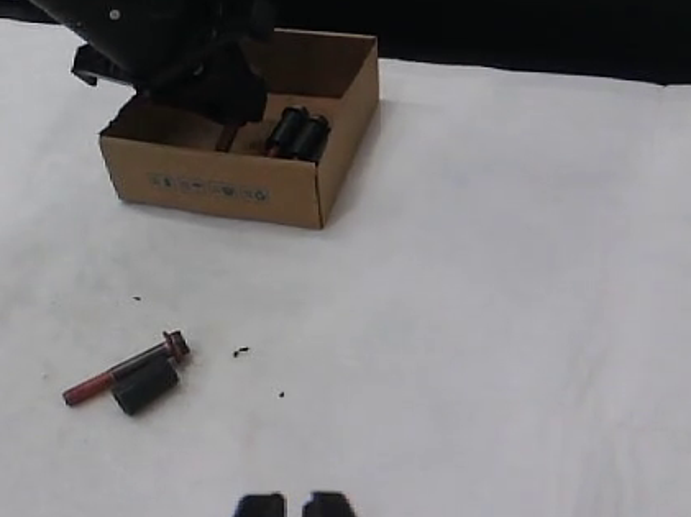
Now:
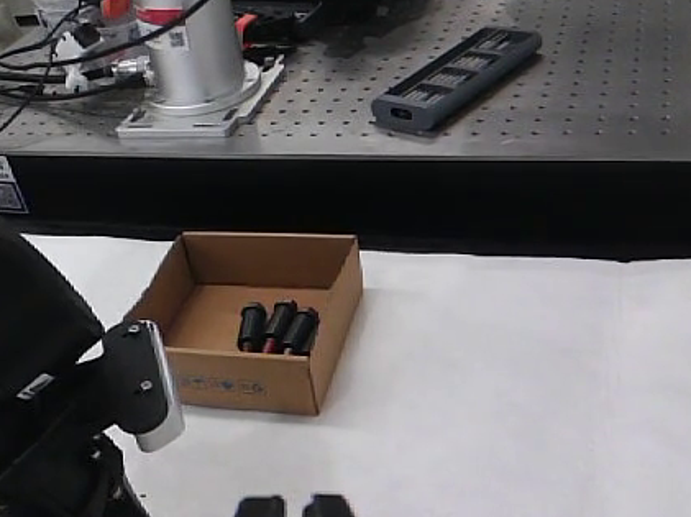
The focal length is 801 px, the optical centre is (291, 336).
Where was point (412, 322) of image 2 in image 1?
[430, 138]
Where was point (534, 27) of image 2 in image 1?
out of view
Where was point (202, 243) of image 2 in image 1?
hidden
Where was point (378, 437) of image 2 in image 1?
[383, 254]
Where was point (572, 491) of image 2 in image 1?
[579, 317]
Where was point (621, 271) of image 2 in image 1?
[659, 95]
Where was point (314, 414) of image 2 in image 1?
[318, 227]
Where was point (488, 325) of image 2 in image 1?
[510, 145]
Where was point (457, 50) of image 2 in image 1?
out of view
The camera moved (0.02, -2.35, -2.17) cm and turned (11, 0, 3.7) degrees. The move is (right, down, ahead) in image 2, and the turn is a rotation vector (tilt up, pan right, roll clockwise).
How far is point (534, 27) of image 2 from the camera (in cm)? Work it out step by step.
Same point in image 1: out of view, so can't triangulate
Depth ≈ 85.5 cm
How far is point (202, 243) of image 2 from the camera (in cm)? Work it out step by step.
Same point in image 1: hidden, so can't triangulate
Depth ≈ 65.3 cm
